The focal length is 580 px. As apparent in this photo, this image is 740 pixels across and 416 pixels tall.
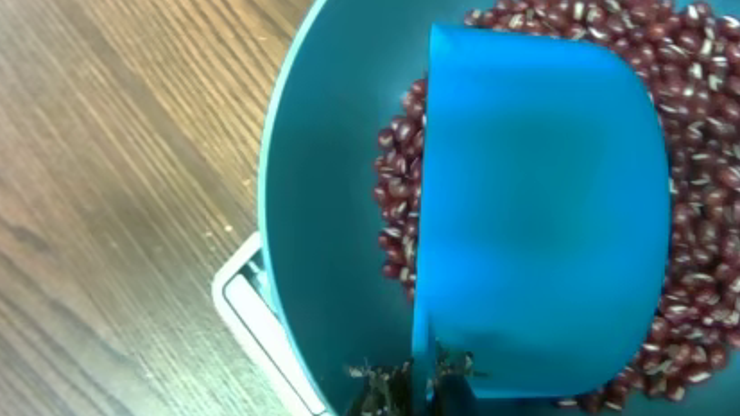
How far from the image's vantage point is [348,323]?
0.549ft

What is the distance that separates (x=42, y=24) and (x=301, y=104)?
0.22m

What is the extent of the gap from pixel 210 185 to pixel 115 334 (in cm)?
8.7

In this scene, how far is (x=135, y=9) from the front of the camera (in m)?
0.29

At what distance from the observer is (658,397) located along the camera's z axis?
0.17 meters

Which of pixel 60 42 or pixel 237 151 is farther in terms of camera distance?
pixel 60 42

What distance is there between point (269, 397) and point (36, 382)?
12.7 centimetres

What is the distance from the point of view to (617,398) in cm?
17.1

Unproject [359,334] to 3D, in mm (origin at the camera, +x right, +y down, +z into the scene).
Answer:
(-2, 36, 168)

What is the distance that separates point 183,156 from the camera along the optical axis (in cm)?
28.1

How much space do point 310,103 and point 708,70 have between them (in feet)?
0.38

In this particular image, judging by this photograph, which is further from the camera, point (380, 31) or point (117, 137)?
point (117, 137)

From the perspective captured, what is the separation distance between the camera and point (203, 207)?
0.909 ft

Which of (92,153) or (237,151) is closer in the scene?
(237,151)

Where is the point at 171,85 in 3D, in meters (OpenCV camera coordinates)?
(-0.093, -0.058, 0.283)

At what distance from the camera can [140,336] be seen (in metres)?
0.29

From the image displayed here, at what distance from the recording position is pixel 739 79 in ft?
0.51

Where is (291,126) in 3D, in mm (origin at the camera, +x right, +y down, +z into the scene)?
(-20, -22, 156)

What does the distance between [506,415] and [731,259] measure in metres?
0.08

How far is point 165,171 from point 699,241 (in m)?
0.23

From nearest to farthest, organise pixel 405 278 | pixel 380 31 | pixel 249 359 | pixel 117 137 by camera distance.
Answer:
pixel 380 31, pixel 405 278, pixel 249 359, pixel 117 137

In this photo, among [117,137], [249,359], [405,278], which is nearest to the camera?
[405,278]

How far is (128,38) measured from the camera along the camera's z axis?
291 mm
